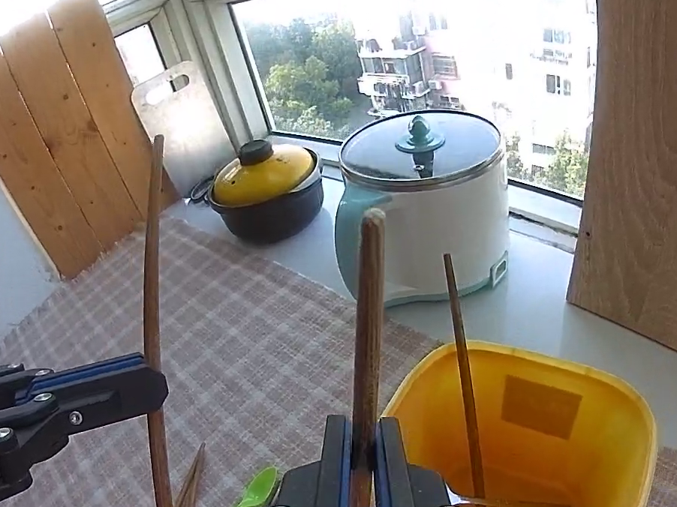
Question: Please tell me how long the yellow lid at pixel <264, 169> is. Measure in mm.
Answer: It's 147 millimeters long.

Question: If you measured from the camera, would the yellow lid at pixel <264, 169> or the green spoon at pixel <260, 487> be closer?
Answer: The green spoon.

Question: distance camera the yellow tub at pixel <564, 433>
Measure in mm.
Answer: About 272 millimeters.

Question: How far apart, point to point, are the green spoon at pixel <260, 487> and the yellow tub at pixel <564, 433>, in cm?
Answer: Estimated: 25.1 centimeters.

